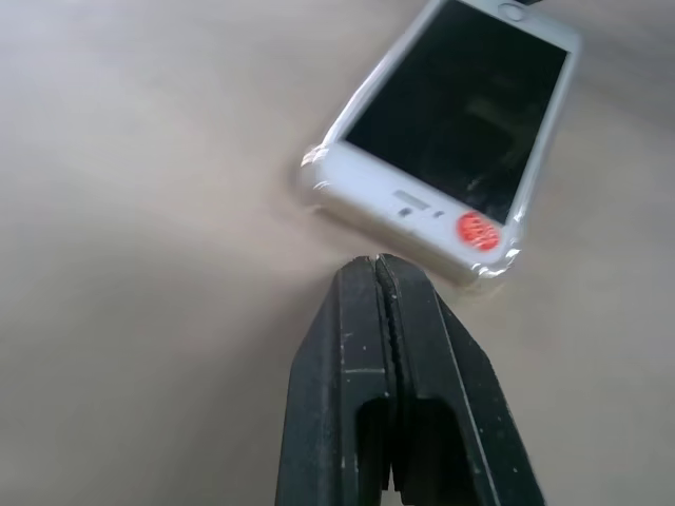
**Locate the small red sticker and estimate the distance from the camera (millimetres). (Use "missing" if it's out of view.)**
x=478, y=229, 110 mm

